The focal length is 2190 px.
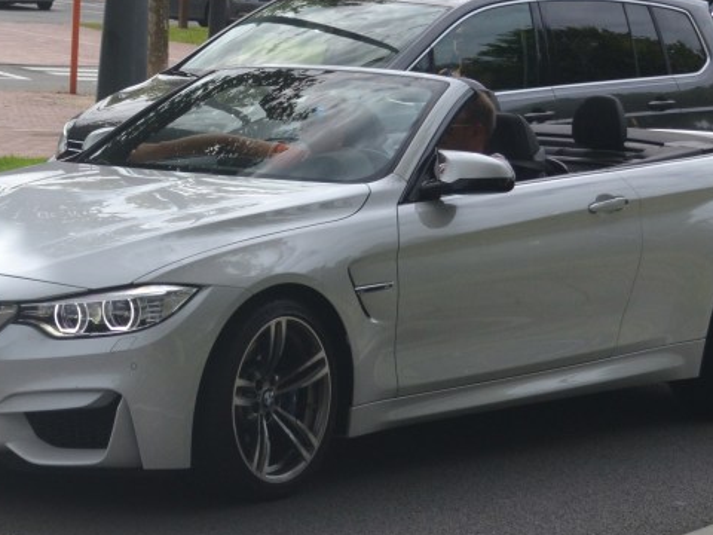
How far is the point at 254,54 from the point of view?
12.8 meters

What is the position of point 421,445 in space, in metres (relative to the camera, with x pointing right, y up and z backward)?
(0.24, -0.66, -8.26)

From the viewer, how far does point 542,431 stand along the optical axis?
8.69 metres

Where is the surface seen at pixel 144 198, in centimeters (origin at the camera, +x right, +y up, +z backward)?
(-70, 23, -728)

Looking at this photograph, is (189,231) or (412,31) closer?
(189,231)

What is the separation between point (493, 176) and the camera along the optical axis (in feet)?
24.9

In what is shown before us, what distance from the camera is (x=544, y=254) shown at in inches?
314

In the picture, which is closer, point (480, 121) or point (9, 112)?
point (480, 121)

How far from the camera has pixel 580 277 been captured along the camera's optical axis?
813 cm

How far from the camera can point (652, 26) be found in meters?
13.1

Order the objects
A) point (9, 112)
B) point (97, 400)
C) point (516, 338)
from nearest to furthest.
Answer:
point (97, 400) → point (516, 338) → point (9, 112)

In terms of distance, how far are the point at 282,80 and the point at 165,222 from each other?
5.08 feet

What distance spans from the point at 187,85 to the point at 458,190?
4.66ft

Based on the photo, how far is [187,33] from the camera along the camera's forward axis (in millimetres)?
42979

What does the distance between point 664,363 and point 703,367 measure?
29 cm

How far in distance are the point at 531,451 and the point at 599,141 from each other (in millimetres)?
1295

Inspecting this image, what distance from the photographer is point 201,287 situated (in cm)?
665

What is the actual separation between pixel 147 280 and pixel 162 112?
1882 millimetres

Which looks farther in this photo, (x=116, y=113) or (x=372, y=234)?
(x=116, y=113)

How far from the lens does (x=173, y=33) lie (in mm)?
43141

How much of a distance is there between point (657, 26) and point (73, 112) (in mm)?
11357

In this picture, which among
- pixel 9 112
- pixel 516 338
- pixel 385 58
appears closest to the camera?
pixel 516 338

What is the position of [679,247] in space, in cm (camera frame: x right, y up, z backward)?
(124, 8, -860)
